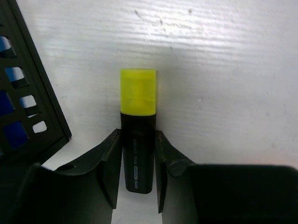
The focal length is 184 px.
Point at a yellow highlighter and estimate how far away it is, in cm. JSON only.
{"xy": [138, 93], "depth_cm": 12.7}
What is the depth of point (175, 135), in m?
0.152
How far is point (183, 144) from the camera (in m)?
0.153
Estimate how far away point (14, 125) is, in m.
0.113
